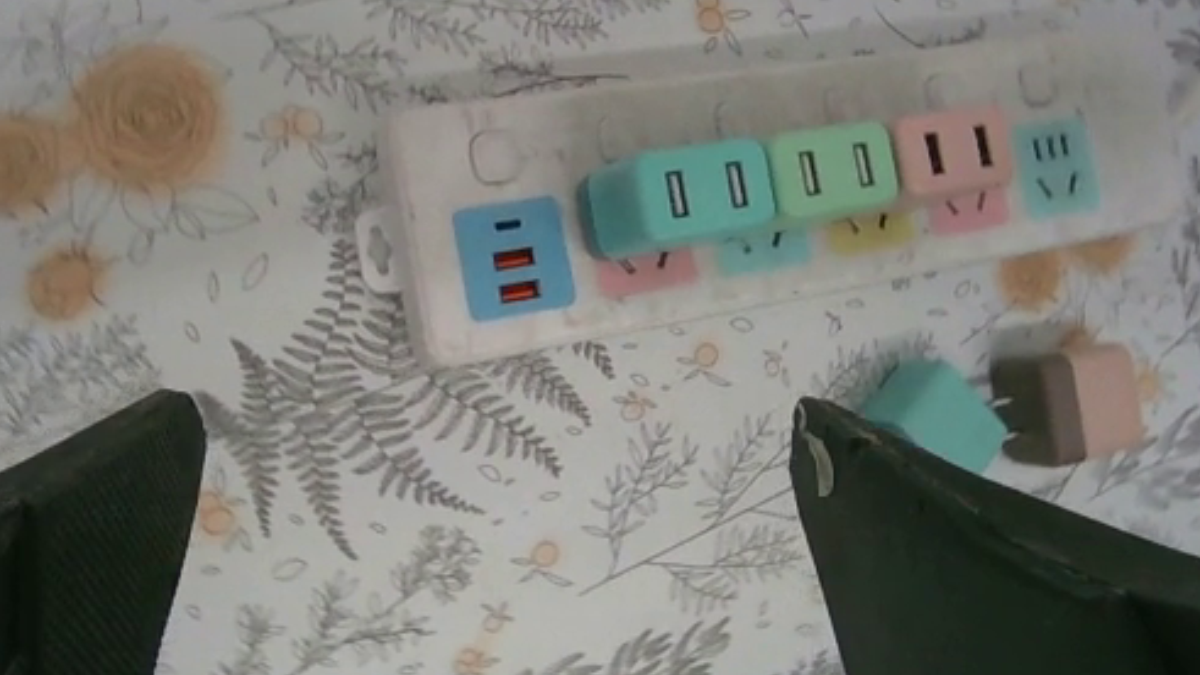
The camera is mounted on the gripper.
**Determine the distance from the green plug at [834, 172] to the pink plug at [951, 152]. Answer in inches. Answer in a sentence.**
The 3D distance between the green plug at [834, 172] and the pink plug at [951, 152] comes to 1.6 inches.

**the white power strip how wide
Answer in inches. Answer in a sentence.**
To grasp the white power strip, the gripper must open about 3.0 inches.

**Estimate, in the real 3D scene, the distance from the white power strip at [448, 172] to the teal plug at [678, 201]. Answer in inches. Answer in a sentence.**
Taking depth into account, the white power strip and the teal plug at [678, 201] are 2.8 inches apart.

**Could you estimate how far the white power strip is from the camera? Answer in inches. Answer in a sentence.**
The camera sees the white power strip at a depth of 11.2 inches.

